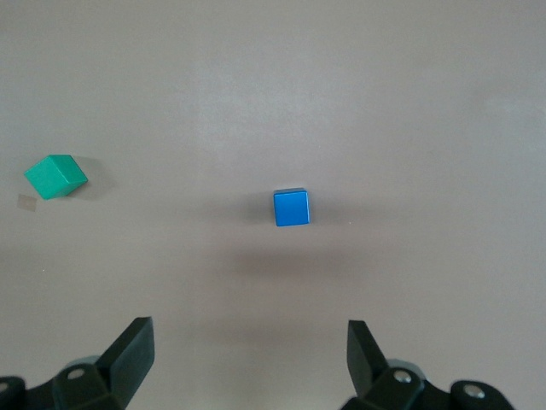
Input: how far to the blue block located at (291,202) from the fingertips
Output: 33.2 cm
